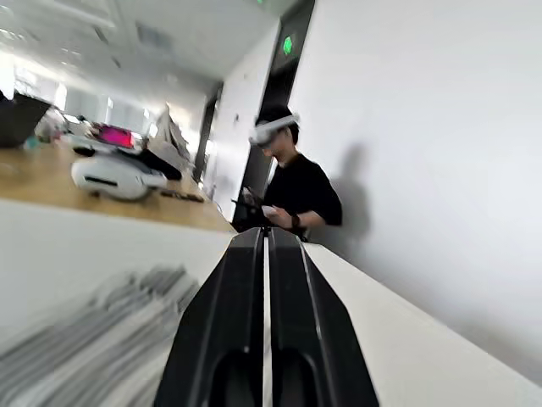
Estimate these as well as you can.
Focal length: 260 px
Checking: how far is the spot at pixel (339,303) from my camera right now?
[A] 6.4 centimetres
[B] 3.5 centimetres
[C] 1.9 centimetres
A
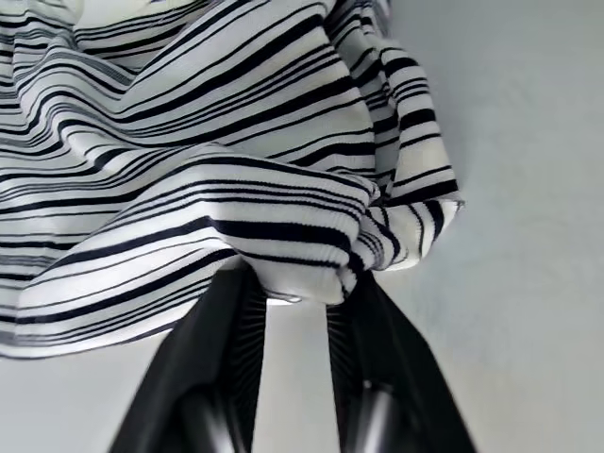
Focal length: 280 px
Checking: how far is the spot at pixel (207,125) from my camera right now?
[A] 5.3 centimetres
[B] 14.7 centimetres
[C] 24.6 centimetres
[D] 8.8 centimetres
B
